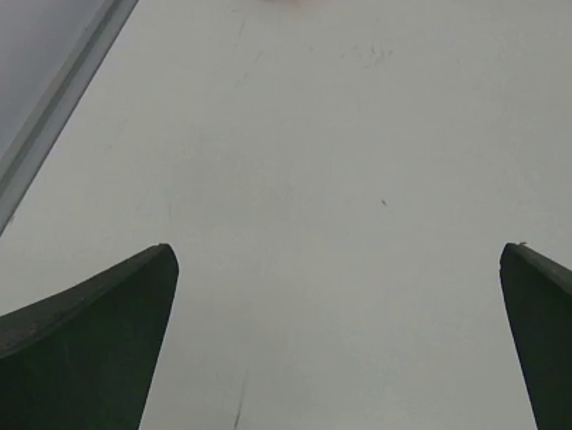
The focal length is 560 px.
**Question:** What's the distance to the point at (356, 100) from the camera position in millimetres? No need to be exact.
**Answer:** around 563 mm

**Question:** Along the viewing direction, how far away is the point at (256, 75) in millimetres? No need to be exact.
**Answer:** around 574 mm

**Question:** What distance separates the point at (198, 54) from the camera in millimetres? No need to be exact.
**Answer:** around 588 mm

**Question:** Would the point at (179, 349) be more than 300 mm from the camera in this shot?
**Answer:** yes

**Question:** How far from the camera would you say the point at (361, 205) is in millimetres? No need to be exact.
**Answer:** around 492 mm

